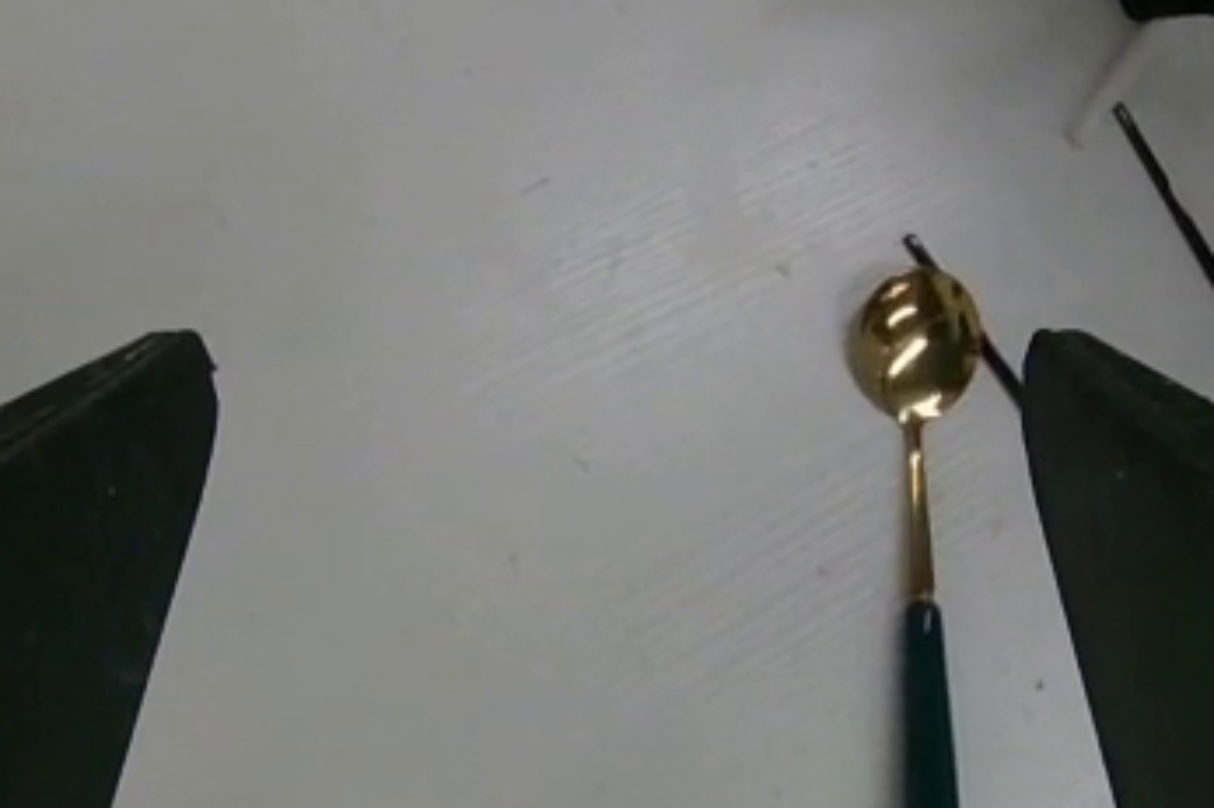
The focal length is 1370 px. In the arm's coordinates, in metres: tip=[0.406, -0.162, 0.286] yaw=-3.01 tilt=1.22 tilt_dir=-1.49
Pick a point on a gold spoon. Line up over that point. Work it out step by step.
Gold spoon: at (918, 334)
Where the gripper would land: (536, 563)
Error right in the image ~ 0.117 m
Error up in the image ~ 0.068 m
Image right, in the arm's axes = (cos(yaw), sin(yaw)) = (cos(-3.01), sin(-3.01)) = (-0.991, -0.131)
Image up, in the arm's axes = (-sin(yaw), cos(yaw)) = (0.131, -0.991)
Move = error right * image right + error up * image up = 0.117 * (-0.991, -0.131) + 0.068 * (0.131, -0.991) = (-0.107, -0.083) m
Target = tip + move = (0.406, -0.162) + (-0.107, -0.083) = (0.299, -0.245) m
Length of the move = sqrt((-0.107)**2 + (-0.083)**2) = 0.135 m
Lined up before the move (within 0.02 m)? 0.135 >= 0.02, so no
